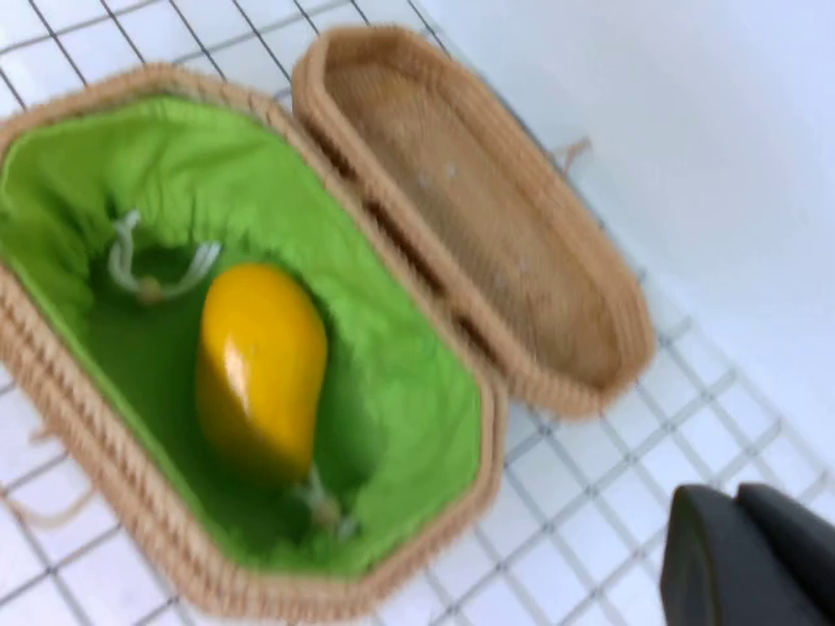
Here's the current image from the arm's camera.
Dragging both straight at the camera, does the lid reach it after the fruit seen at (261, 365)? yes
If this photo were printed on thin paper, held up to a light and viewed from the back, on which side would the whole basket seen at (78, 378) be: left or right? right
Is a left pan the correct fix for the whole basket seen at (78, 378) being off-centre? yes
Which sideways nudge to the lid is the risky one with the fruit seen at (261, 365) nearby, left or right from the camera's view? left
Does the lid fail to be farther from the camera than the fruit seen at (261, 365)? no
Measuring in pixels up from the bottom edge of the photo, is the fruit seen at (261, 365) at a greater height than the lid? no
